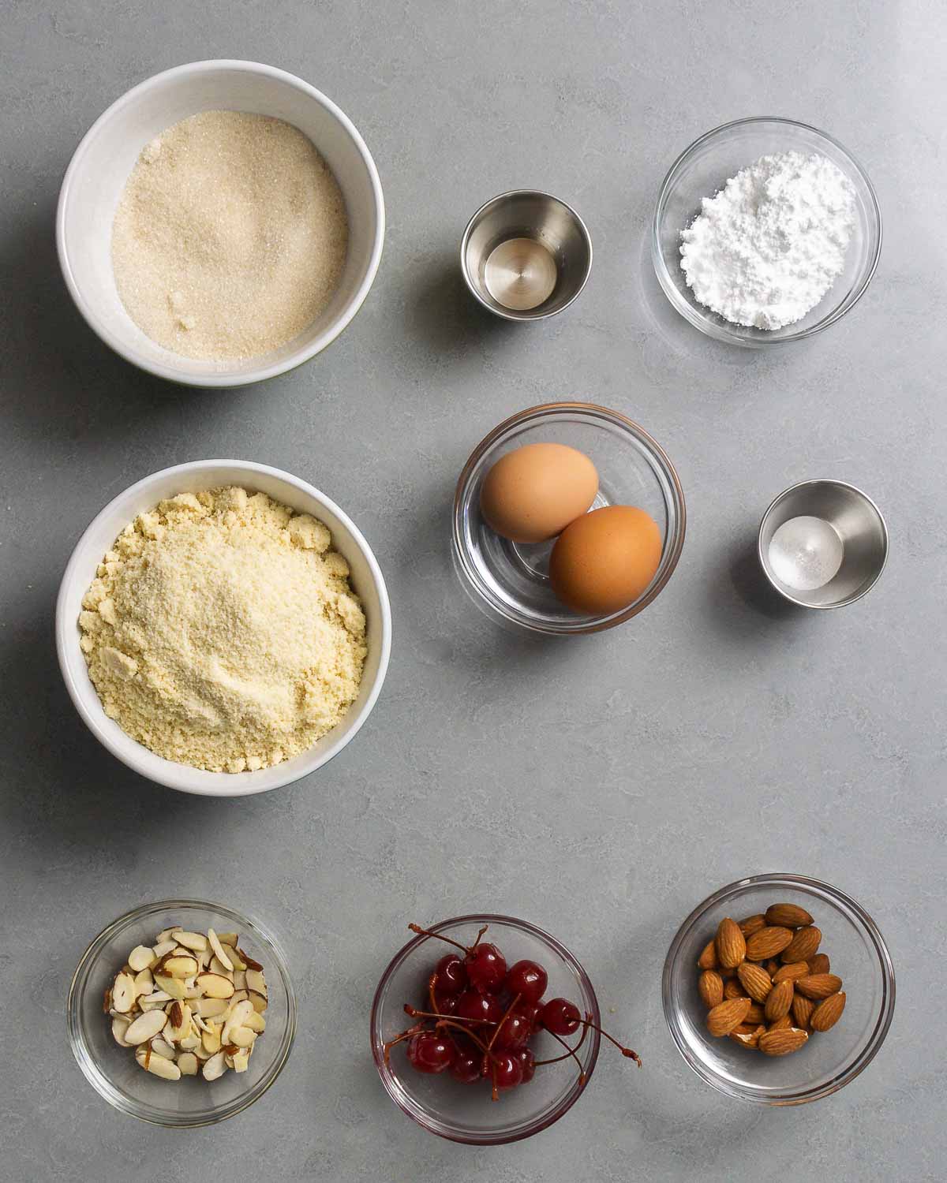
Work out how far the white bowl of almond flour at (224, 628) is from the glass bowl of cherries at (485, 1028). In inches, please. Leave out the unit. -> 8.6
Teleop here, how wide is the glass bowl with eggs at (566, 520) so I can set the jaws in inches? Leave out the unit. -> 4.4
Measured side to side, is the small glass bowl at (528, 565) larger than 2.6 inches? -> Yep
